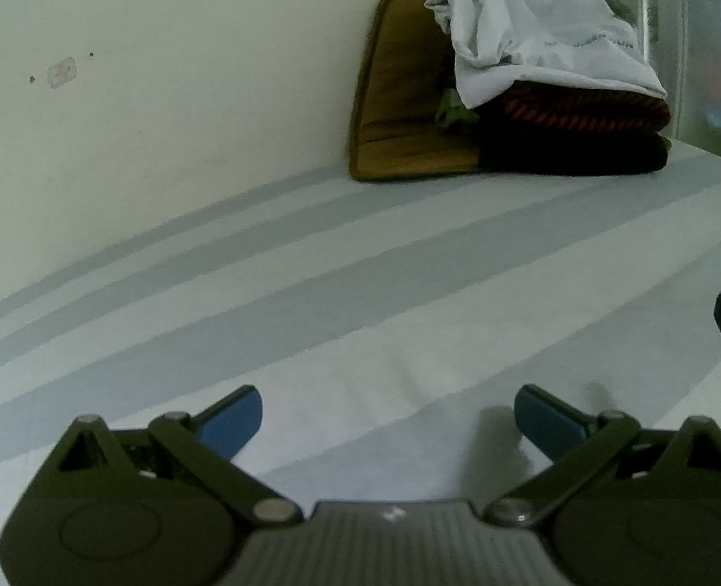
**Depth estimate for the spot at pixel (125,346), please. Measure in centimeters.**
~24.5 centimetres

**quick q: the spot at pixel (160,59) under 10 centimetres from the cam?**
nope

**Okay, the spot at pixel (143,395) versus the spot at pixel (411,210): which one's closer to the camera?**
the spot at pixel (143,395)

